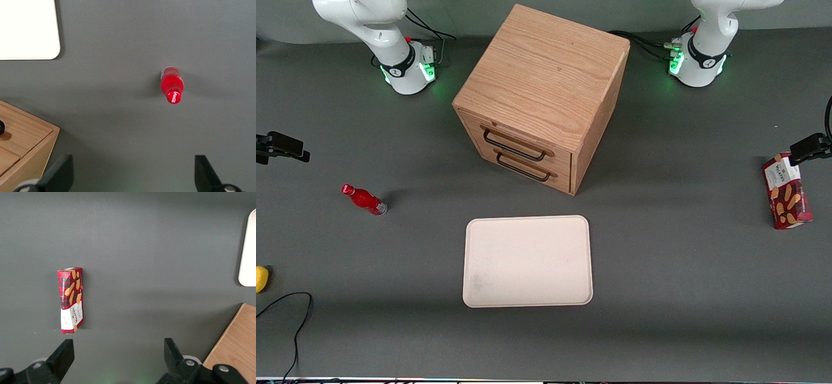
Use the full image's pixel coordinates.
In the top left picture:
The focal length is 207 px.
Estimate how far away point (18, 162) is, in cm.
46.2
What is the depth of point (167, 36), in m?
0.55
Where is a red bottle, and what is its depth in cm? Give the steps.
Pixel: (171, 87)
Endpoints: (160, 85), (184, 85)
Apparent size = 184 - 160 = 24 px
Actual size: about 5.2 cm
Depth = focal length * actual size / apparent size = 207 * 5.2 / 24 = 44.9 cm
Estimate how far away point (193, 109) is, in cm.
59.7
